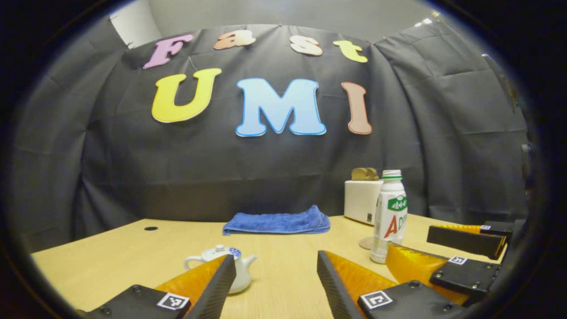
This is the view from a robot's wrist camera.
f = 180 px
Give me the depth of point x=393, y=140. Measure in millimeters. 716 millimeters
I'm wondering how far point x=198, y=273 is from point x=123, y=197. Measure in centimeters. 82.6 centimeters
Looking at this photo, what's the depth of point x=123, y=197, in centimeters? 54.6 centimeters
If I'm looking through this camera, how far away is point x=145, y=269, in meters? 0.211 meters
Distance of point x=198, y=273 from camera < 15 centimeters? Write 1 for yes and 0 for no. 1
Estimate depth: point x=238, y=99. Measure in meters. 0.695 meters
